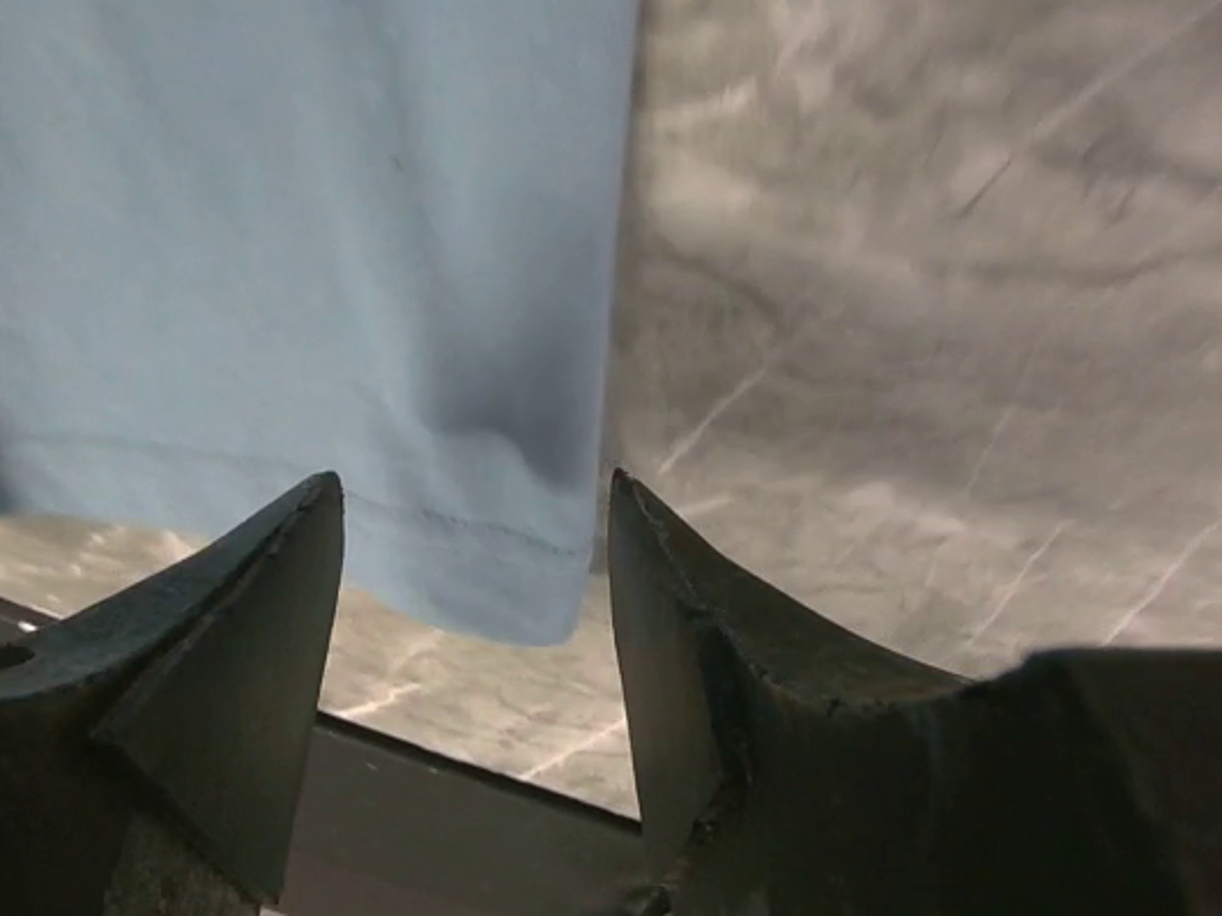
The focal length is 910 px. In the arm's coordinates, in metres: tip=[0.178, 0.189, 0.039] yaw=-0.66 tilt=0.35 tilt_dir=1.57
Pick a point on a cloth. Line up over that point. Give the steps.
Cloth: at (187, 164)
Where the gripper would land: (513, 392)
Offset right in the picture ≈ -0.060 m
Offset up in the picture ≈ 0.040 m
Picture right, in the arm's axes = (cos(yaw), sin(yaw)) = (cos(-0.66), sin(-0.66)) = (0.790, -0.613)
Picture up, in the arm's axes = (-sin(yaw), cos(yaw)) = (0.613, 0.790)
Move = offset right · picture right + offset up · picture up = -0.060 · (0.790, -0.613) + 0.040 · (0.613, 0.790) = (-0.023, 0.068) m
New position = tip + move = (0.178, 0.189) + (-0.023, 0.068) = (0.155, 0.257) m
Length of the move = √((-0.023)² + 0.068²) = 0.072 m
Lined up to begin with (within 0.02 m)? 0.072 ≥ 0.02, so no
